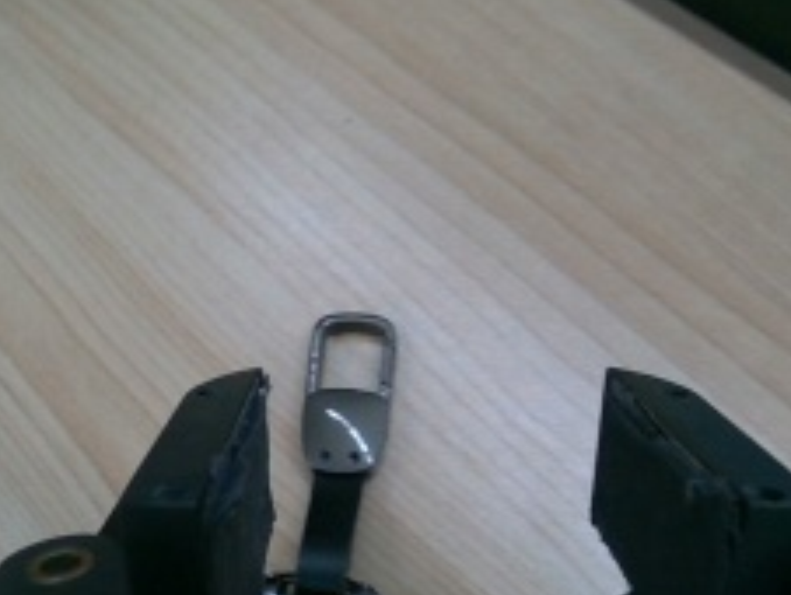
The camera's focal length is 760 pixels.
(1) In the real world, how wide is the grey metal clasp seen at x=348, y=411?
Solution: 2.1 centimetres
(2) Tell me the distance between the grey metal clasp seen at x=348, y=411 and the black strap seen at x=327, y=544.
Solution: 3.2 centimetres
